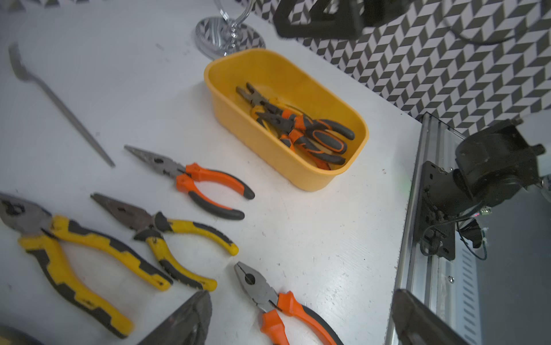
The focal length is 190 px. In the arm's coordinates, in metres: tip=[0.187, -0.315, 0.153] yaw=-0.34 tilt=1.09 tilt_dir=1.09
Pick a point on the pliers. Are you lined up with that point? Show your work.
Pliers: at (268, 295)
Spot straight below the gripper: (258, 311)
Gap right in the picture ≈ 0.008 m
Gap up in the picture ≈ 0.013 m
Picture right, in the arm's axes = (cos(yaw), sin(yaw)) = (cos(-0.34), sin(-0.34)) = (0.943, -0.333)
Picture up, in the arm's axes = (-sin(yaw), cos(yaw)) = (0.333, 0.943)
Move = gap right × picture right + gap up × picture up = 0.008 × (0.943, -0.333) + 0.013 × (0.333, 0.943) = (0.012, 0.010) m
New position = tip + move = (0.187, -0.315) + (0.012, 0.010) = (0.199, -0.305) m
Distance to move = √(0.012² + 0.010²) = 0.016 m
Lined up (within 0.02 m)? 0.016 < 0.02, so yes
